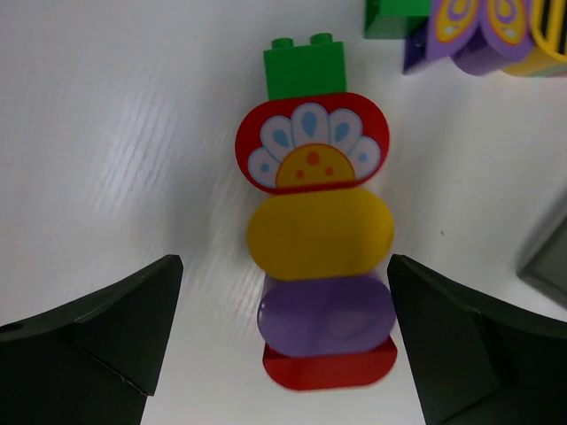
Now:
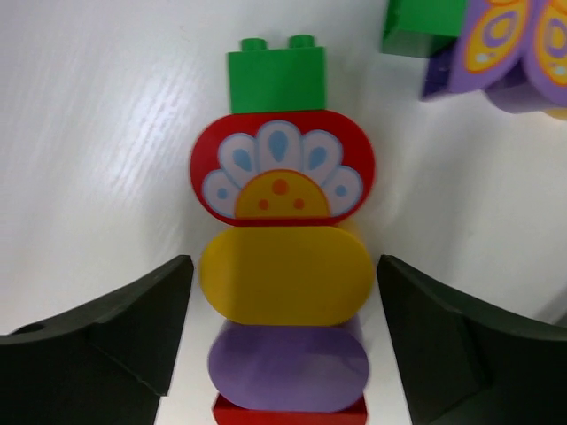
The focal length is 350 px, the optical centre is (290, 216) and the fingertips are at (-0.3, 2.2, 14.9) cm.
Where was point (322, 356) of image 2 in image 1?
[354, 302]
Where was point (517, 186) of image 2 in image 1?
[489, 136]
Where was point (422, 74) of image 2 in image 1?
[401, 52]
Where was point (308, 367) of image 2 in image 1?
[343, 313]
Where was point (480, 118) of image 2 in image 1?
[453, 83]
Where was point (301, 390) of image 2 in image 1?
[340, 337]
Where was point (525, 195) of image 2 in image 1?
[497, 143]
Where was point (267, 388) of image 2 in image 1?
[310, 338]
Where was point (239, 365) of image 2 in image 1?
[283, 318]
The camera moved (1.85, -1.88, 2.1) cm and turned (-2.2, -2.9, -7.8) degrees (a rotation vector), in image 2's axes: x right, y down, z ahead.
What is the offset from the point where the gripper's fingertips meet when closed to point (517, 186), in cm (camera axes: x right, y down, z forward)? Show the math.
In image 1: (489, 136)
Lens distortion: small
With the camera's turn undone = (489, 136) rotated by (2.2, 2.9, 7.8) degrees = (525, 149)
Disparity in y = 149 - 186 = -37 px
Pixels from centre = 149 - 216 = -67 px
Depth = (focal length * move down - pixels from centre * move ahead) / disparity = (350 * (-1.88) - (-67) * 2.1) / (-37) = (-658 - (-140.7)) / (-37) = -517.3 / (-37) = 14.0 cm
Right of the camera = (x - centre x) * depth / focal length = (517 - 290) * 14.0 / 350 = 9.1 cm
Down from the camera = (y - centre y) * depth / focal length = (186 - 216) * 14.0 / 350 = -1.2 cm
Offset = (right, down, depth) - fingertips = (9.1, -1.2, 14.0) - (-0.3, 2.2, 14.9) = (9.4, -3.4, -0.9) cm
Between the fingers? no
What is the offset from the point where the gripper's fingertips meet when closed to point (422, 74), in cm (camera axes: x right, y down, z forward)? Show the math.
In image 1: (401, 52)
Lens distortion: small
With the camera's turn undone = (401, 52) rotated by (2.2, 2.9, 7.8) degrees = (446, 51)
Disparity in x = 446 - 422 = 24 px
Pixels from centre = 446 - 290 = 156 px
Depth = (focal length * move right - pixels from centre * move ahead) / disparity = (350 * 1.85 - 156 * 2.1) / 24 = (647.5 - 327.6) / 24 = 319.9 / 24 = 13.3 cm
Right of the camera = (x - centre x) * depth / focal length = (422 - 290) * 13.3 / 350 = 5.0 cm
Down from the camera = (y - centre y) * depth / focal length = (74 - 216) * 13.3 / 350 = -5.4 cm
Offset = (right, down, depth) - fingertips = (5.0, -5.4, 13.3) - (-0.3, 2.2, 14.9) = (5.3, -7.6, -1.6) cm
Between the fingers? no
